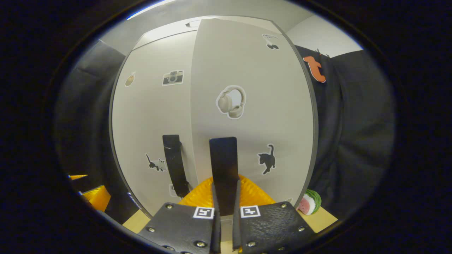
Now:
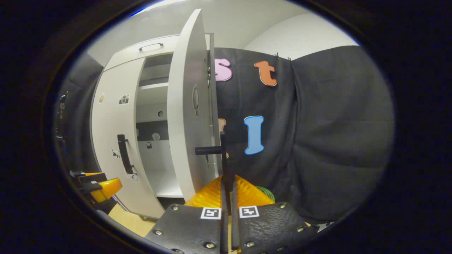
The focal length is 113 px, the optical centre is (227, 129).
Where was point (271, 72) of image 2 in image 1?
[319, 68]
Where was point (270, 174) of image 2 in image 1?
[316, 175]
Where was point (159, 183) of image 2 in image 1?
hidden
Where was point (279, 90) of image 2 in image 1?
[328, 88]
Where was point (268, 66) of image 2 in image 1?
[315, 62]
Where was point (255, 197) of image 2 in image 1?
on the gripper
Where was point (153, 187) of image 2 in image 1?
hidden
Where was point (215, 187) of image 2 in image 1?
on the gripper
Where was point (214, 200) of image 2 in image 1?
on the gripper
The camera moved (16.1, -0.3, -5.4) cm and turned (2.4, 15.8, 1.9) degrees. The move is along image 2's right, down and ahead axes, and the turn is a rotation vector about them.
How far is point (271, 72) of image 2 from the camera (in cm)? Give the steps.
Match in image 1: (319, 68)
Lens distortion: too large to triangulate
Estimated depth ≈ 77.1 cm
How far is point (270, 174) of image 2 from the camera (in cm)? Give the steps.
Match in image 1: (316, 175)
Lens distortion: too large to triangulate
Estimated depth ≈ 82.8 cm
